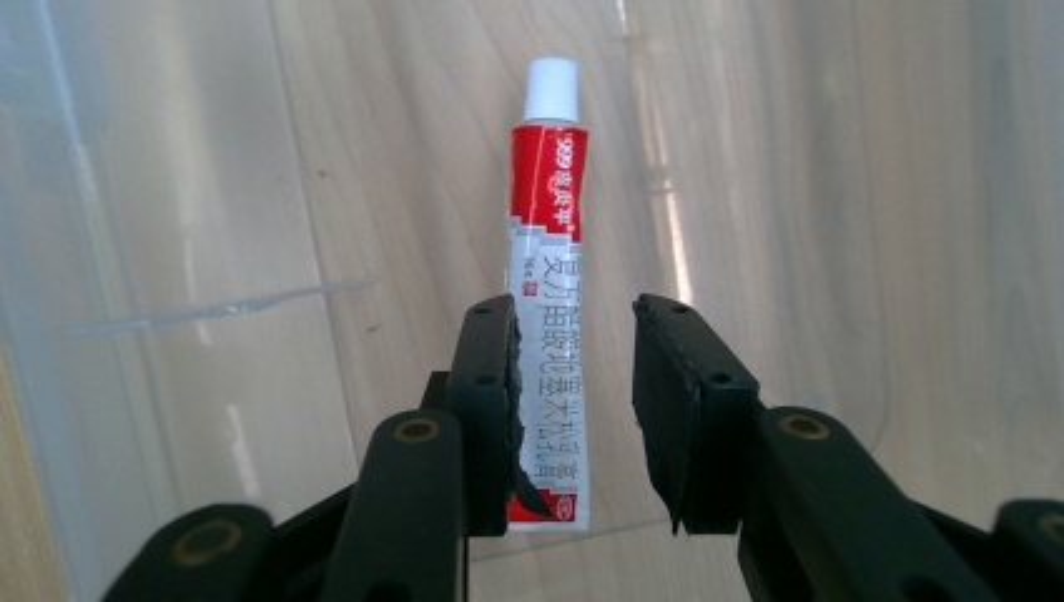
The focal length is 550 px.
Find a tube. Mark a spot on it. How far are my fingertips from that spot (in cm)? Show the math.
Where the fingertips would meet: at (574, 333), depth ≈ 11.2 cm
Tube: at (548, 136), depth ≈ 13.8 cm
Forward = object depth - fingertip depth = 13.8 - 11.2 = 2.6 cm
Right of the fingertips ≈ -0.4 cm
Down from the fingertips ≈ -4.8 cm
Distance = sqrt(forward^2 + right^2 + down^2) = sqrt(2.6^2 + (-0.4)^2 + (-4.8)^2) = 5.5 cm
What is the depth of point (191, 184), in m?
0.152
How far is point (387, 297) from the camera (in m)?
0.161
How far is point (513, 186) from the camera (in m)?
0.144
